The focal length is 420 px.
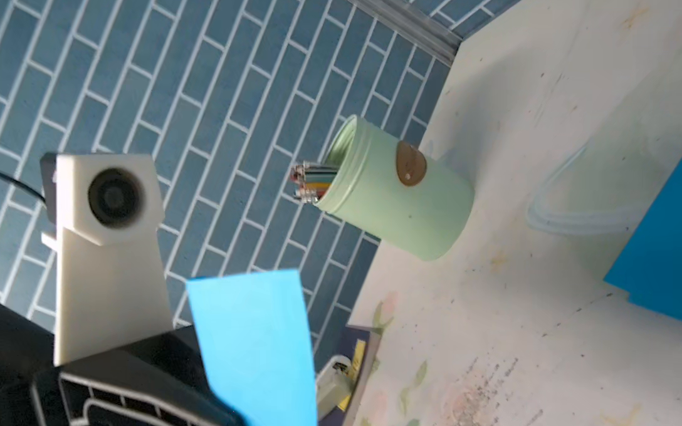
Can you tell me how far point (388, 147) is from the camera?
473mm

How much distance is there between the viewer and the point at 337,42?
763 mm

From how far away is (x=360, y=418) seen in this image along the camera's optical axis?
507 mm

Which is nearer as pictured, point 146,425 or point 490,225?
point 146,425

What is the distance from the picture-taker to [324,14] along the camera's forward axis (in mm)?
756

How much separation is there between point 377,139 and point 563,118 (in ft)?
0.57

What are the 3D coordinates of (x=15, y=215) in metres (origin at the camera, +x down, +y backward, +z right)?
(0.004, -0.583, -0.480)

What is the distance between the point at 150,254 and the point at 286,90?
61.2 cm

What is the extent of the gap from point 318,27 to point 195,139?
0.886 ft

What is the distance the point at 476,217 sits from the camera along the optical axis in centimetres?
48.3

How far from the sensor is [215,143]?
0.69 metres

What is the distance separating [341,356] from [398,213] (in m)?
0.21

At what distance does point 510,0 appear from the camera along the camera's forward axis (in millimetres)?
689

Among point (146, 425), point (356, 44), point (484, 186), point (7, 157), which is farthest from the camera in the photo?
point (356, 44)

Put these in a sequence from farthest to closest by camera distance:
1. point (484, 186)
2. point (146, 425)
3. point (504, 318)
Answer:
point (484, 186) > point (504, 318) > point (146, 425)

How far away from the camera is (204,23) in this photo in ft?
2.26

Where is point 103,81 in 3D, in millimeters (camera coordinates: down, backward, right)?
(-182, -635, -358)

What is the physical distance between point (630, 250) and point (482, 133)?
0.965 feet

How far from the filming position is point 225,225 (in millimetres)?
691

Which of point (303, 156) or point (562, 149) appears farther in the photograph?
point (303, 156)

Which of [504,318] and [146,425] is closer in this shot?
[146,425]

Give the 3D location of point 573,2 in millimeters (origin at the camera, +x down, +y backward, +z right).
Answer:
(-201, -509, 241)

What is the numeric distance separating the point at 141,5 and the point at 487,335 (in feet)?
2.12
